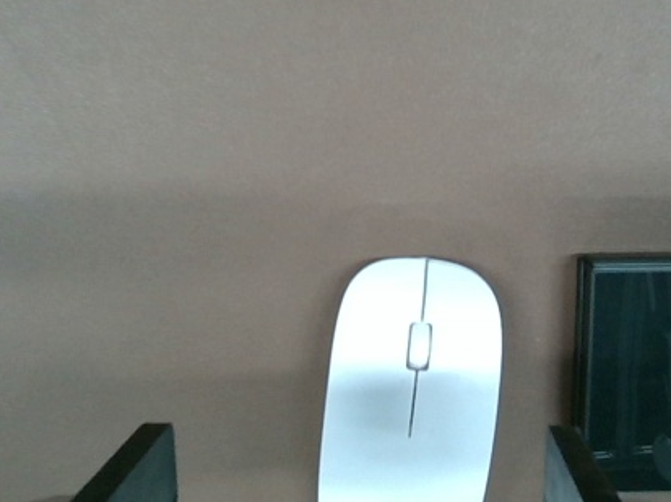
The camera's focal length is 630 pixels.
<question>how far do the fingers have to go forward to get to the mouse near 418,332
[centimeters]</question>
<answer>Looks like 3.9cm.</answer>
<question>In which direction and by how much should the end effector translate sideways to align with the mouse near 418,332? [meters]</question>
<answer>Approximately 0.016m to the right.</answer>
